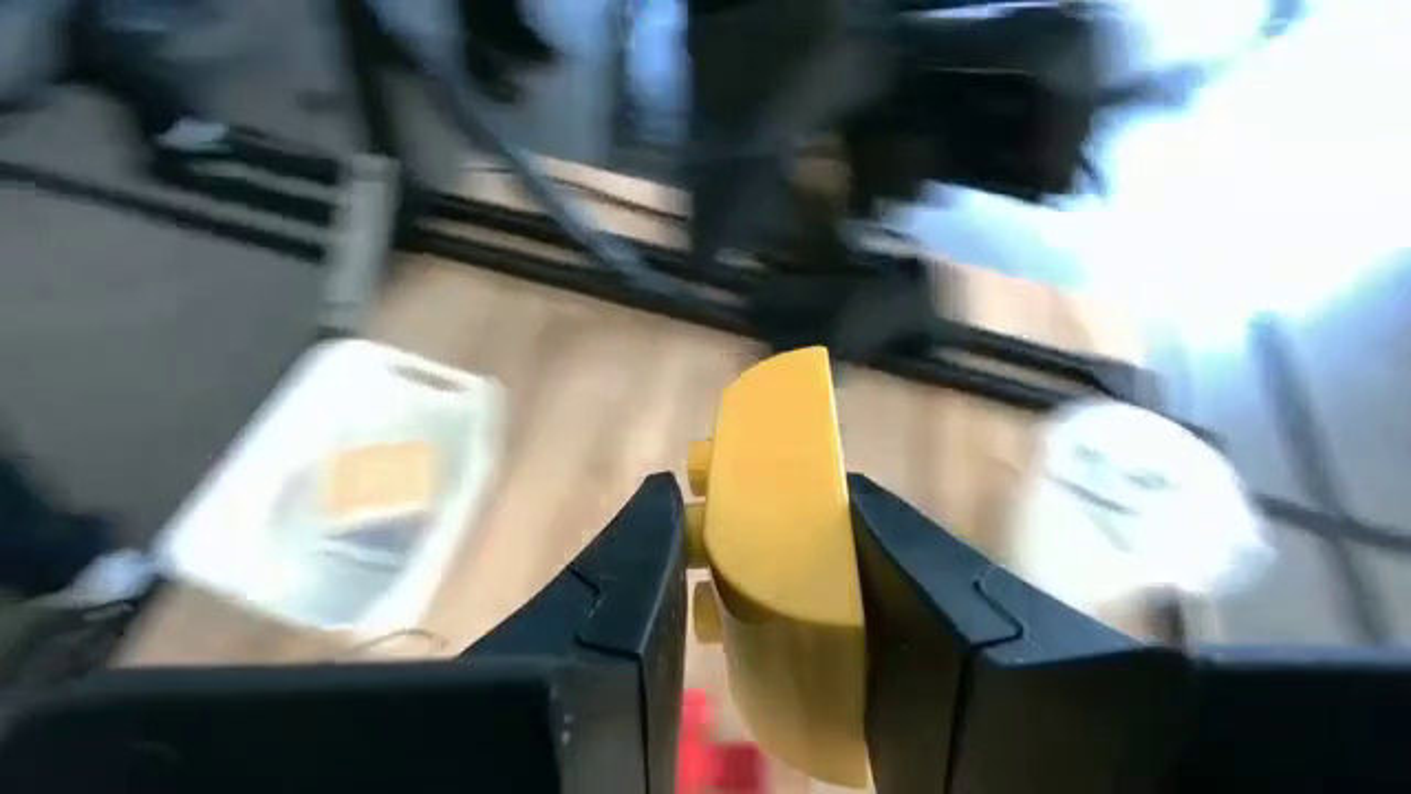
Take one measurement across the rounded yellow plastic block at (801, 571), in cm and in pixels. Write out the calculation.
Real size ≈ 1.7 cm
Endpoints: (715, 582), (855, 565)
Size in the image = √((855 − 715)² + (582 − 565)²) = 141 px
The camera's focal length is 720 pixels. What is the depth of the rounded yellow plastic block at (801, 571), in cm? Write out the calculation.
Distance = focal length × real size / size in the image = 720 × 1.7 / 141 = 8.7 cm
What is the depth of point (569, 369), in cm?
64.4
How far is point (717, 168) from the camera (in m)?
0.180
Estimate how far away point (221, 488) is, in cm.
45.3
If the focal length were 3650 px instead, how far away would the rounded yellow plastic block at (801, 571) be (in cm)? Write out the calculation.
Distance = focal length × real size / size in the image = 3650 × 1.7 / 141 = 44.0 cm
